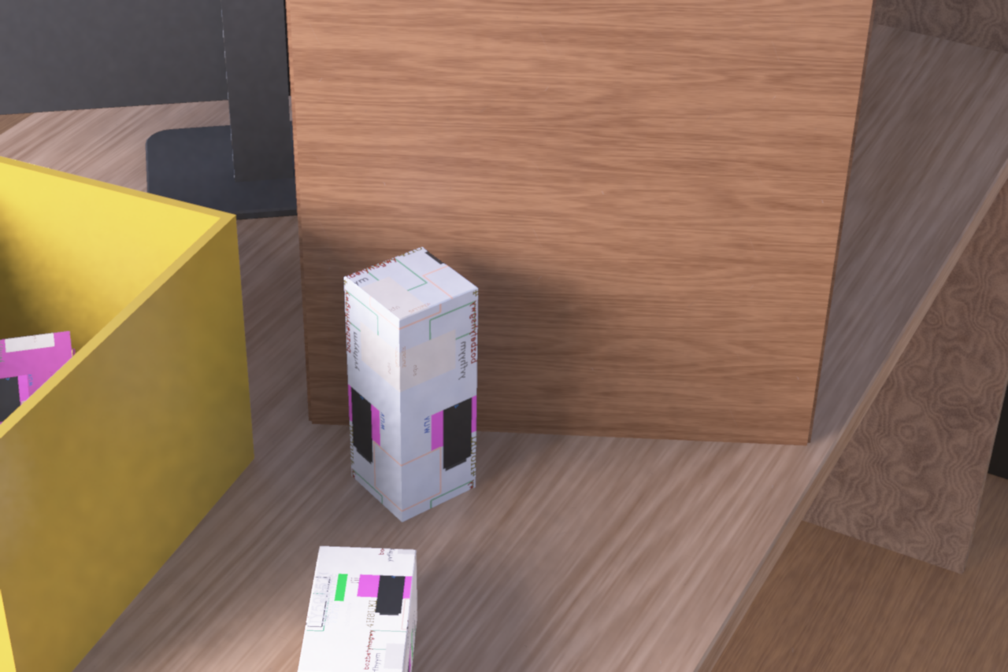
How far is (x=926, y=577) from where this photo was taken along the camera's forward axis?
2398mm

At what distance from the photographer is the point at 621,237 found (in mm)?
1328

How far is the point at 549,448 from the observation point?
4.665 feet

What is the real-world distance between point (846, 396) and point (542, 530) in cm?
30.3

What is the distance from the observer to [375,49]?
1.250 meters

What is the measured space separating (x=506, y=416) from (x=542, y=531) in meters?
0.121

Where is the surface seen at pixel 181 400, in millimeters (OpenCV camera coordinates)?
(-225, 45, 1270)

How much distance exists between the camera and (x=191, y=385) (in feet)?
4.196

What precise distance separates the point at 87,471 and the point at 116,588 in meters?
0.114

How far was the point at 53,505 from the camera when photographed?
1.144 meters

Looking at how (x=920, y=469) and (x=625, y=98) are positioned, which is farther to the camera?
(x=920, y=469)

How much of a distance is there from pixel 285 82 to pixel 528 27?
0.492 m

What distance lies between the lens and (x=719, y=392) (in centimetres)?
140.5

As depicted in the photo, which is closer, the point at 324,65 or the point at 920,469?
the point at 324,65

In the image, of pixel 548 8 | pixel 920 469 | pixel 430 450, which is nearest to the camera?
pixel 548 8

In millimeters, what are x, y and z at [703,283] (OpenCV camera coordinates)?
(148, -39, 1348)

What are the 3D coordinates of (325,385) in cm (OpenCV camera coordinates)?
(-13.9, 3.8, 141.9)

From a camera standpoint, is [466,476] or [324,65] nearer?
[324,65]

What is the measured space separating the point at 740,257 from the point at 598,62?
190mm

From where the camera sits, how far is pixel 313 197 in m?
1.321

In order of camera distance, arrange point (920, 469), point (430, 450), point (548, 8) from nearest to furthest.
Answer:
point (548, 8) < point (430, 450) < point (920, 469)

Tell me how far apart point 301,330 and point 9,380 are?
0.299m

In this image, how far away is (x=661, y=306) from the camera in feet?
4.467
